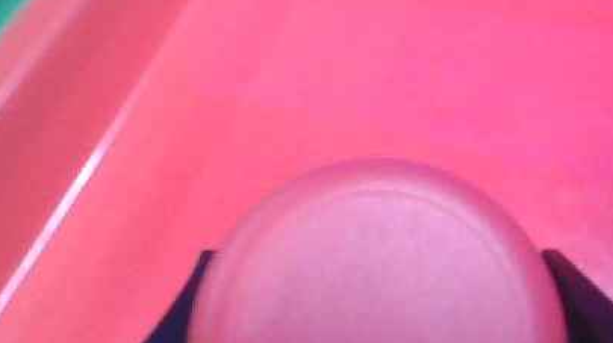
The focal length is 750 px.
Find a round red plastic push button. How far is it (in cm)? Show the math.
Position in the image: (379, 339)
Opposite edges: (191, 327), (563, 327)
Size in the image = 563 - 191 = 372 px
Real size ≈ 4.1 cm
Distance from the camera = focal length × real size / size in the image = 750 × 4.1 / 372 = 8.3 cm
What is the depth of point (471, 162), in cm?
19.9
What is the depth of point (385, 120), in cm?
20.9
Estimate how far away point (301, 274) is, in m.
0.082
